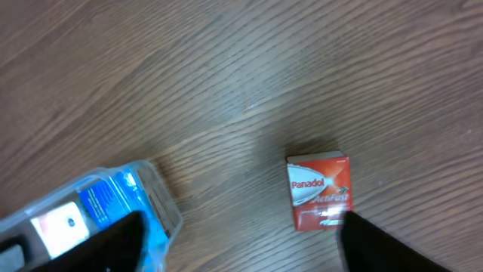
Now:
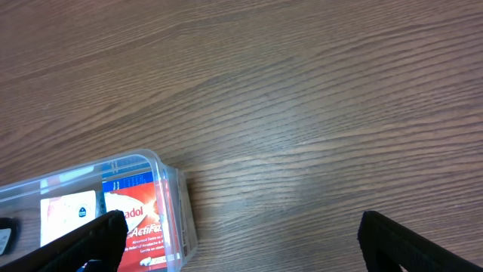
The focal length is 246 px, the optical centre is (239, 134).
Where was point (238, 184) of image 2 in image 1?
[202, 159]
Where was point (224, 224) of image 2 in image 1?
[199, 195]
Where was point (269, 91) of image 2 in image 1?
[207, 60]
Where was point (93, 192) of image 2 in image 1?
[72, 203]
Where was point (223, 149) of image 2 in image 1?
[179, 131]
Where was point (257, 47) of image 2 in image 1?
[181, 12]
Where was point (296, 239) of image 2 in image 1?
[263, 192]
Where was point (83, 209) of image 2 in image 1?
[71, 220]
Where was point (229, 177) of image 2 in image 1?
[192, 155]
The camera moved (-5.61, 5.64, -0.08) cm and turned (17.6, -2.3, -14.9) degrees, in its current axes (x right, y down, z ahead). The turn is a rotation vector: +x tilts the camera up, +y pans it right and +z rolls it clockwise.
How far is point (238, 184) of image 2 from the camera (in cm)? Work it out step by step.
In image 1: (202, 159)
Lens distortion: small
Corrected for the turn = (202, 159) rotated by (-17.6, 2.3, 14.9) degrees = (194, 229)
Disparity in y = 229 - 184 = 45 px
Pixels from centre = 229 - 134 = 95 px
Depth = (focal length · move down - pixels from centre · move ahead) / disparity = (246 · 5.64 - 95 · (-0.08)) / 45 = (1387.44 - (-7.6)) / 45 = 1395.04 / 45 = 31.0 cm
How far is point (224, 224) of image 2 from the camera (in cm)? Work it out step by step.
In image 1: (199, 195)
Lens distortion: small
Corrected for the turn = (199, 195) rotated by (-17.6, 2.3, 14.9) degrees = (178, 270)
Disparity in x = 178 - 224 = -46 px
Pixels from centre = 178 - 239 = -61 px
Depth = (focal length · move right - pixels from centre · move ahead) / disparity = (246 · (-5.61) - (-61) · (-0.08)) / (-46) = (-1380.06 - 4.88) / (-46) = -1384.94 / (-46) = 30.1 cm
